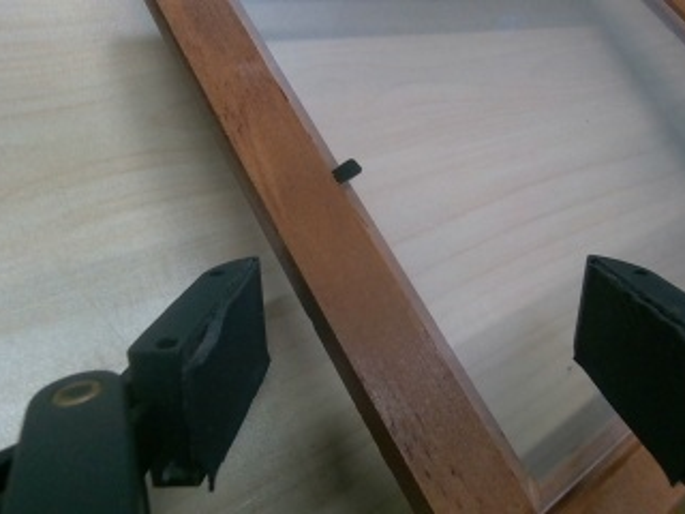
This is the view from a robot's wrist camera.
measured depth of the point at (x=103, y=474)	1.9 in
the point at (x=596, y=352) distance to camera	3.4 in
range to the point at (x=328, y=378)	4.8 in
